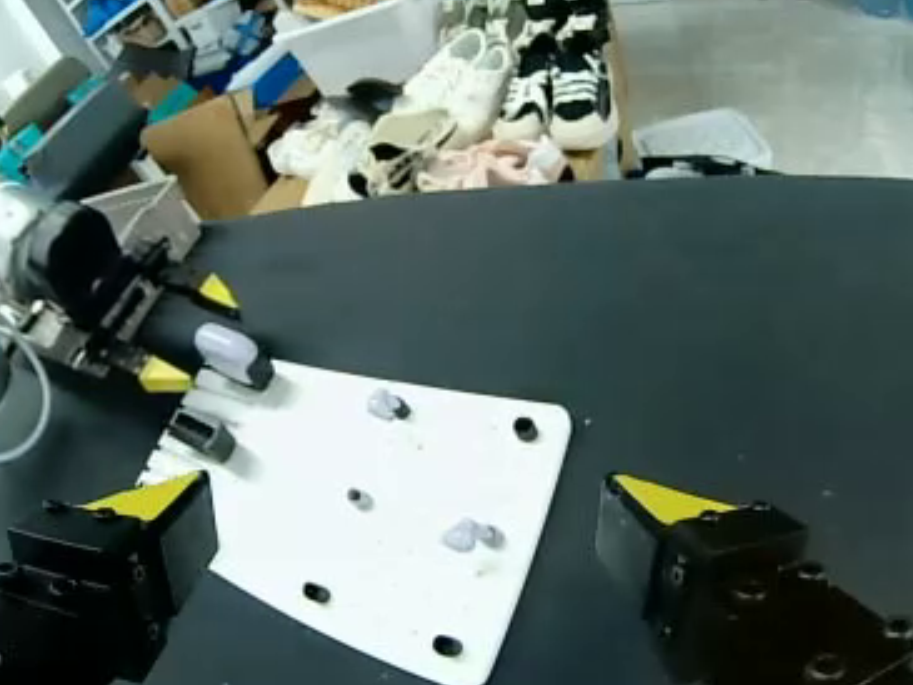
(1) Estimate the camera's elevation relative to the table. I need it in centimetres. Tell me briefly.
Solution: The lens's height over the table is 26.5 cm.
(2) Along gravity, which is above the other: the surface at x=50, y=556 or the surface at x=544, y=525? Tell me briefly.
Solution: The one that's higher is the surface at x=50, y=556.
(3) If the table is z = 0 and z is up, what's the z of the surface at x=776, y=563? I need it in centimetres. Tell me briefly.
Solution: Relative to the table, the height of the surface at x=776, y=563 is 17.7 cm.
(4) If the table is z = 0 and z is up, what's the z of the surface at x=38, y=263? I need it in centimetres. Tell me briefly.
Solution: Relative to the table, the height of the surface at x=38, y=263 is 17.0 cm.
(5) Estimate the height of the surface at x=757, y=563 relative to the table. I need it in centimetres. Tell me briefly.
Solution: Measured up from the table, the surface at x=757, y=563 is at 17.9 cm.
